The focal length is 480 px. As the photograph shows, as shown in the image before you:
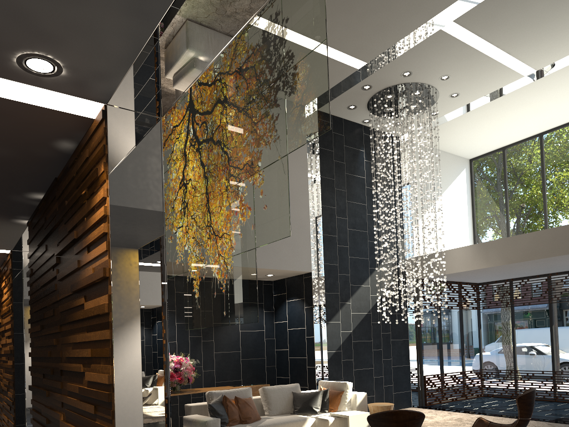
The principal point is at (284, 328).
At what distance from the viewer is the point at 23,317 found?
6.12m

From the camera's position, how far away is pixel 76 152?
9.90 feet

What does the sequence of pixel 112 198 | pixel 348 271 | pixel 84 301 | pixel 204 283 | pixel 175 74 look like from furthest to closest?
pixel 348 271
pixel 204 283
pixel 84 301
pixel 112 198
pixel 175 74

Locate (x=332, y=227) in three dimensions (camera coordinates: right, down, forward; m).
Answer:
(0.93, -1.95, 9.27)

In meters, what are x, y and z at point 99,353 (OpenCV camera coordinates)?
(-1.03, 0.14, 2.66)

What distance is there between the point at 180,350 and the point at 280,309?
7.31 feet

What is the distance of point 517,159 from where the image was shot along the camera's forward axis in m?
11.1

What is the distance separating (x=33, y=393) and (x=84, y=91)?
3.29 m

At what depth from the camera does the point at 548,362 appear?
34.7 feet

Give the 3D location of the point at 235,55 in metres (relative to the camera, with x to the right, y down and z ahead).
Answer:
(-0.39, -2.20, 3.86)

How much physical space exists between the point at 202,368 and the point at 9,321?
351 cm

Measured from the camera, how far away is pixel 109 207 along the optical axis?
254 centimetres

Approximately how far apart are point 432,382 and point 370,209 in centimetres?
401

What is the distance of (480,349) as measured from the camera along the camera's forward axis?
11.9m

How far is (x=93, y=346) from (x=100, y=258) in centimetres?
52

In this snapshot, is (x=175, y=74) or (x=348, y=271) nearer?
(x=175, y=74)

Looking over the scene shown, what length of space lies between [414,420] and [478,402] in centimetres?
777

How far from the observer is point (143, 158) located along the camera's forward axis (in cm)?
266

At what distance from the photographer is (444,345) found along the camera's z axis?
438 inches

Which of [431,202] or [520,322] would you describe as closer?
[431,202]

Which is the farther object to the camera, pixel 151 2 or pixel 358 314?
pixel 358 314

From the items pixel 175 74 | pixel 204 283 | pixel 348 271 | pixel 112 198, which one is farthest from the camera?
pixel 348 271

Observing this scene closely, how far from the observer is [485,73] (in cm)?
814
